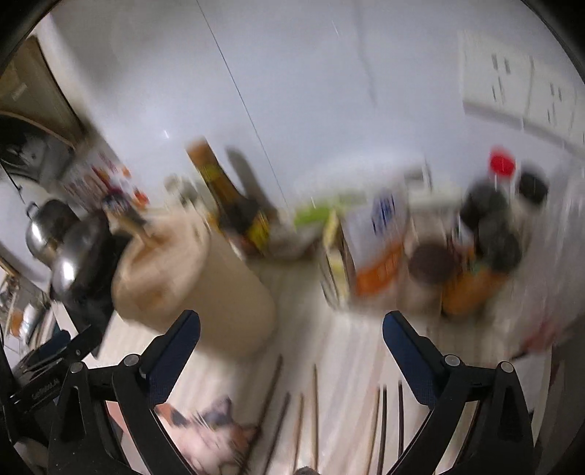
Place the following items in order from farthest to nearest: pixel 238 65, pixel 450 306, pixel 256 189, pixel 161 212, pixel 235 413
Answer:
1. pixel 161 212
2. pixel 256 189
3. pixel 235 413
4. pixel 450 306
5. pixel 238 65

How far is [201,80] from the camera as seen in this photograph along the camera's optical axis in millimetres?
209

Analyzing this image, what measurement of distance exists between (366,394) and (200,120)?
17.83 inches

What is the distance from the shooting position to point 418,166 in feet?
0.769

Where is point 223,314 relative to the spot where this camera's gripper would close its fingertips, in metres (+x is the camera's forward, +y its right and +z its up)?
(0.094, -0.072, -0.035)

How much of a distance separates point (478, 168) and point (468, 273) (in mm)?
134

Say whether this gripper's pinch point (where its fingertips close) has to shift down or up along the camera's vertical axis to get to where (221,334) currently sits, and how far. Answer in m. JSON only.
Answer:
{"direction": "down", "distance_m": 0.063}

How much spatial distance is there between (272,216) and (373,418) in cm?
37.7

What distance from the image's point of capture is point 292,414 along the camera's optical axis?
0.843 ft

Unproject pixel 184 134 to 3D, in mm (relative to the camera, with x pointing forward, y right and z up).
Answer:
(296, -169, 178)

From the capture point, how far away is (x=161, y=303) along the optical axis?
173mm

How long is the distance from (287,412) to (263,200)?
0.347 m

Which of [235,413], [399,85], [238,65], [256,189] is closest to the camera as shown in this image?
[399,85]

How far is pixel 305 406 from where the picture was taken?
0.261 m

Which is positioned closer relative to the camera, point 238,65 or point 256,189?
point 238,65

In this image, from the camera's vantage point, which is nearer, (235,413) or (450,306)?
(450,306)

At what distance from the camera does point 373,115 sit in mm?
203

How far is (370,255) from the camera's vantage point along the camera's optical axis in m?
0.230

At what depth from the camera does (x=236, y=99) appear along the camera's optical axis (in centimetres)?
22.9

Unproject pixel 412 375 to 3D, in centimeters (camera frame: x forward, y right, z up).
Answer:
(7.2, 5.0, -5.3)

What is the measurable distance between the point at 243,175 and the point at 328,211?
0.522ft

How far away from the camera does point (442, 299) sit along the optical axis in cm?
23.9

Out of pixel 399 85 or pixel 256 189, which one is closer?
pixel 399 85

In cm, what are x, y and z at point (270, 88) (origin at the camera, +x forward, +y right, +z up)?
(20.8, -2.3, 17.8)

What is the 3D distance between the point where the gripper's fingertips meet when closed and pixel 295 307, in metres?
0.237

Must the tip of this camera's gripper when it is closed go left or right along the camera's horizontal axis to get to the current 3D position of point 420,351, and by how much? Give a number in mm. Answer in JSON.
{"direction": "right", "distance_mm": 49}

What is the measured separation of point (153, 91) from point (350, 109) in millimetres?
283
